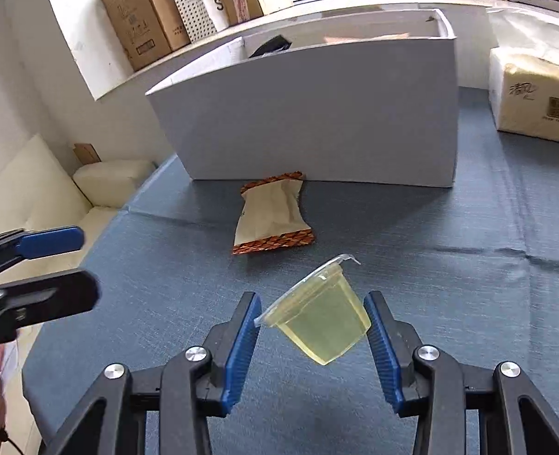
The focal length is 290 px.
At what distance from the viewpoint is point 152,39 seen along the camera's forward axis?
0.668 meters

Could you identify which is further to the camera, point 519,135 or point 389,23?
point 389,23

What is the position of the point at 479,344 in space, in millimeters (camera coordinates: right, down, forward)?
(107, 64, 117)

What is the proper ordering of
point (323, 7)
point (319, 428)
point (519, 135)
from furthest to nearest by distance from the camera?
point (323, 7) → point (519, 135) → point (319, 428)

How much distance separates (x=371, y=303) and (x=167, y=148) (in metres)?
0.759

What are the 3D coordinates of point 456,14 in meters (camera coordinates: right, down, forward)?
(0.218, -0.278, 0.234)

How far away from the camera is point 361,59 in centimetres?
15.4

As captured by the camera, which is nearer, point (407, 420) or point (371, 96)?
point (407, 420)

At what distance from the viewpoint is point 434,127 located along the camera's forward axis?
0.546 feet

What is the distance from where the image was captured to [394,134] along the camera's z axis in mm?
185

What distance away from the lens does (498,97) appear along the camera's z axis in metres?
0.205

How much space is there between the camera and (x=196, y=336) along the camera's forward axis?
0.184 m

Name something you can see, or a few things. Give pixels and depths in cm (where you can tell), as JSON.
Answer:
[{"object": "beige snack packet", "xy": [273, 218], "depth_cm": 21.4}, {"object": "white box", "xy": [314, 114], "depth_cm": 20.1}, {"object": "tissue pack", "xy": [545, 104]}, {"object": "blue desk cloth", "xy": [499, 300], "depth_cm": 12.7}, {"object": "jelly cup", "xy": [322, 320], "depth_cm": 9.8}]

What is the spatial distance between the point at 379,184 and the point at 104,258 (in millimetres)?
309

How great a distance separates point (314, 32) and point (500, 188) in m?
0.302

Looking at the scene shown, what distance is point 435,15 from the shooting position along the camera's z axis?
22.9cm

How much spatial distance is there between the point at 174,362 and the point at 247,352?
2.9 centimetres

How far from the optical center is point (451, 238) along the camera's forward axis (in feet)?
0.550
